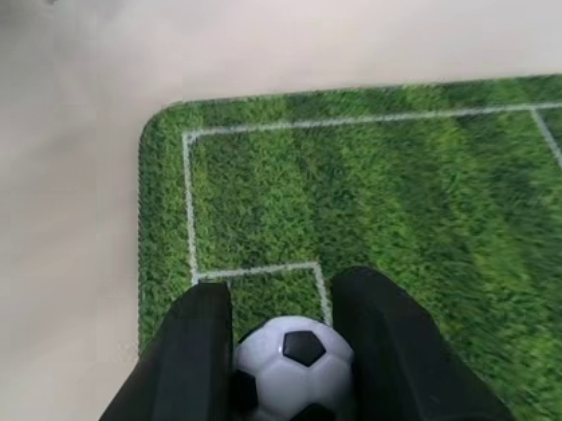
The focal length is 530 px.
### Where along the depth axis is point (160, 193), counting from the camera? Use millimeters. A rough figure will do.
144 mm

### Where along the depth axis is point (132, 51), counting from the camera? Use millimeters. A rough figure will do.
185 mm

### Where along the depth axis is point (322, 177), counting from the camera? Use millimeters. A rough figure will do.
150 mm

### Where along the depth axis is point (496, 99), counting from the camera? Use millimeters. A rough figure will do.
171 mm

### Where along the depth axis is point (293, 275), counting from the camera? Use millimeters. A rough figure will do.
131 mm

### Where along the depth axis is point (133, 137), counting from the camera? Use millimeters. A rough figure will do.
161 mm

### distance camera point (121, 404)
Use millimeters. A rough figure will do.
63 mm

